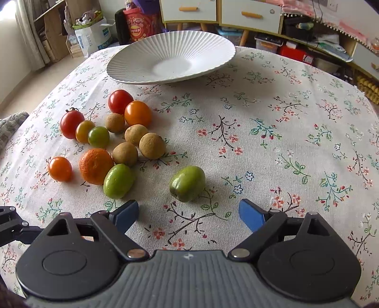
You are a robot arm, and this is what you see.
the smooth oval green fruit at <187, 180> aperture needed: 3.3 cm
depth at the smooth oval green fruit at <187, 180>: 14.2 cm
